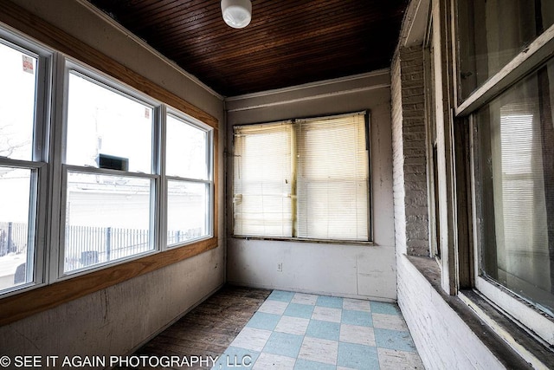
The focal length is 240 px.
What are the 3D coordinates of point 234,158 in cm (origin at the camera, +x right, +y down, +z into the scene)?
(-65, -41, 363)

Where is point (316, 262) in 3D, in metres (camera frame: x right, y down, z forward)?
(0.52, 1.03, 3.19)

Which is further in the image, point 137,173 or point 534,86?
point 137,173

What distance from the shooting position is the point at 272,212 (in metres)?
3.42

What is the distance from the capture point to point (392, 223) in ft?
9.56

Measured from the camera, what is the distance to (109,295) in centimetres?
188

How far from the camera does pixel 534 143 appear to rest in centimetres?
81

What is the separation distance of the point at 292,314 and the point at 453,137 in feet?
7.58

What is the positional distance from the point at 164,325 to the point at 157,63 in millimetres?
2668

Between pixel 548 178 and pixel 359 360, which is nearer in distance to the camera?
pixel 548 178

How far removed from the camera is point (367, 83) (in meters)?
3.06

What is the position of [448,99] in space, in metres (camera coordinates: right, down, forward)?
(0.96, -0.48, 1.33)

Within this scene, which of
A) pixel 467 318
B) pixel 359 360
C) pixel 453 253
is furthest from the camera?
pixel 359 360

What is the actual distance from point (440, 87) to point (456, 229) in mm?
814

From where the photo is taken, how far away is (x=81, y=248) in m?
1.76

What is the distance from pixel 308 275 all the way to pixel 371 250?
34.9 inches

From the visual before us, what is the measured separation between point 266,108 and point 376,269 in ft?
8.63

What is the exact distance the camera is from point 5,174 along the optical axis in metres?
1.39

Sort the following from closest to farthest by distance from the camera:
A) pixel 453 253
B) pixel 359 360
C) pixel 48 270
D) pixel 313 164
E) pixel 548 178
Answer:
pixel 548 178 → pixel 453 253 → pixel 48 270 → pixel 359 360 → pixel 313 164

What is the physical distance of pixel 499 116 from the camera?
1007 millimetres

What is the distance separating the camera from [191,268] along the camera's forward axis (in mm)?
2850

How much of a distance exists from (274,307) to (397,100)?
2.70 m

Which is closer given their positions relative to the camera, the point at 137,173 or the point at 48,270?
the point at 48,270
